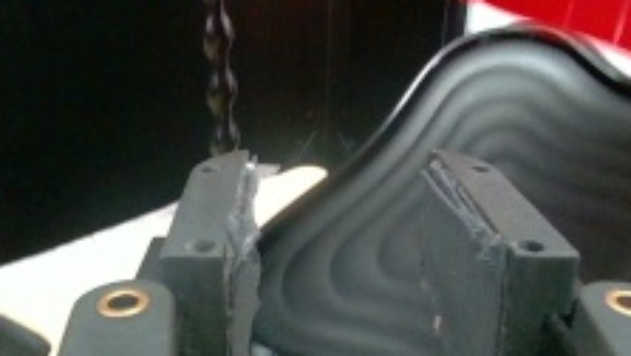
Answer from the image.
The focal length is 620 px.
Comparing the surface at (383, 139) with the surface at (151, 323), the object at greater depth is the surface at (383, 139).
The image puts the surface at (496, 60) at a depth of 43.2 cm.
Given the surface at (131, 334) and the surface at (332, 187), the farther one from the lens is the surface at (332, 187).
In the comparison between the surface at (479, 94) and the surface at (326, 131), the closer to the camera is the surface at (479, 94).
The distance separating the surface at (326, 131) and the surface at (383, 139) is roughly 103.0 cm.
